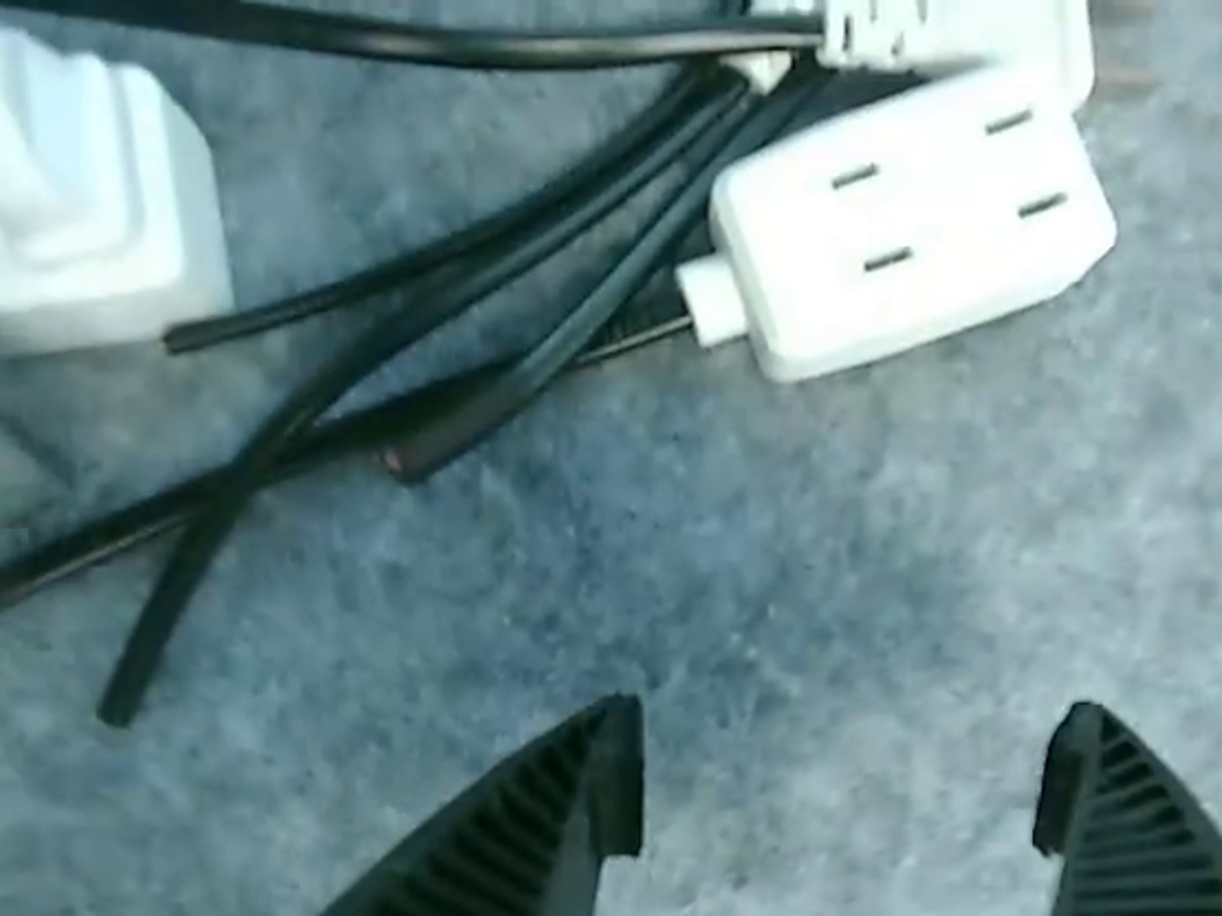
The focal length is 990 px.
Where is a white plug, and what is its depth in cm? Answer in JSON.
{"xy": [934, 210], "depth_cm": 13.2}
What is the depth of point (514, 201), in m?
0.148
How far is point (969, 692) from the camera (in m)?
0.147
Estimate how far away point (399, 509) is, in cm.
14.1
